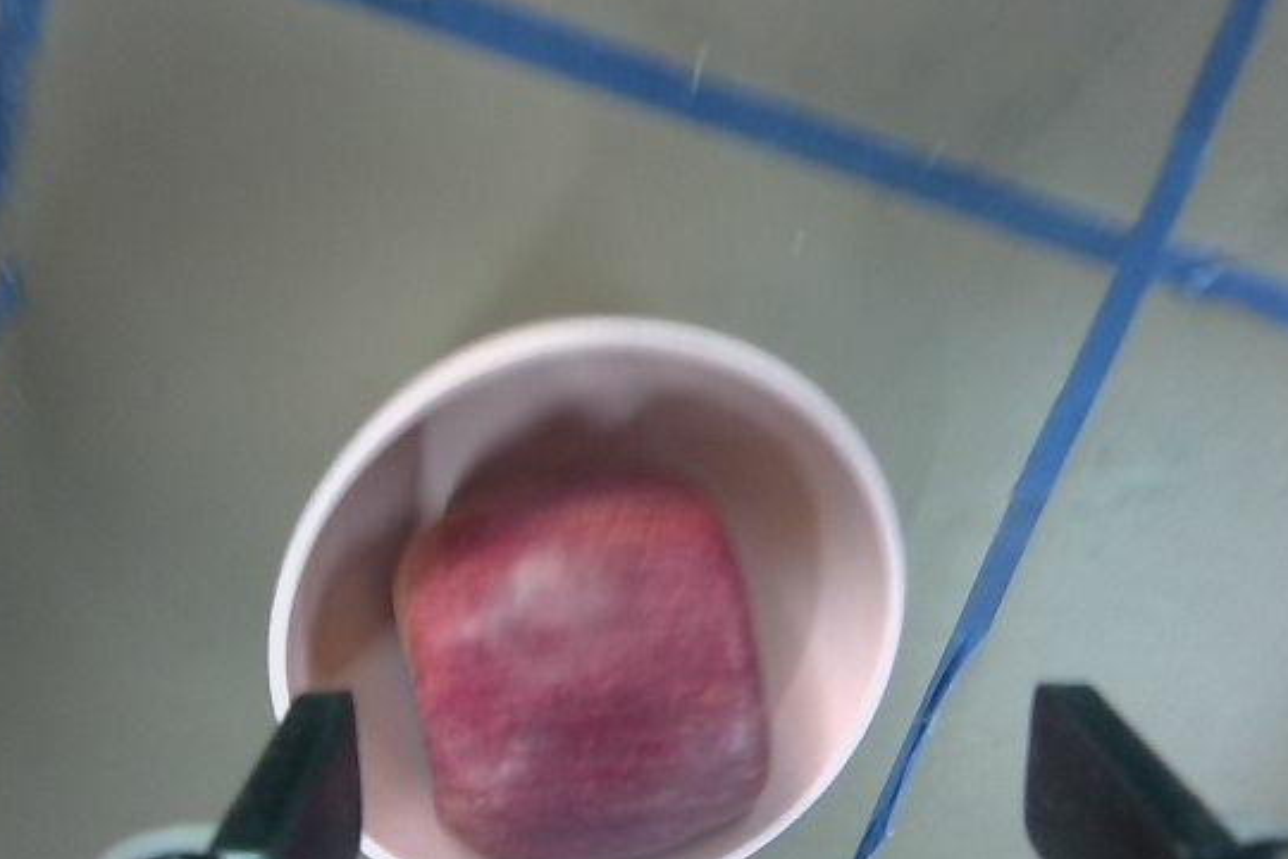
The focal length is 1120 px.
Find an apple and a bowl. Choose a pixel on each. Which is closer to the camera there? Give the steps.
Apple: pixel (571, 612), depth ~ 19.3 cm
Bowl: pixel (688, 402), depth ~ 23.7 cm
Compare the depths: 19.3 < 23.7
Closer: apple
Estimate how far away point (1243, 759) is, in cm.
32.4
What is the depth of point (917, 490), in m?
0.273
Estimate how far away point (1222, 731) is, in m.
0.318
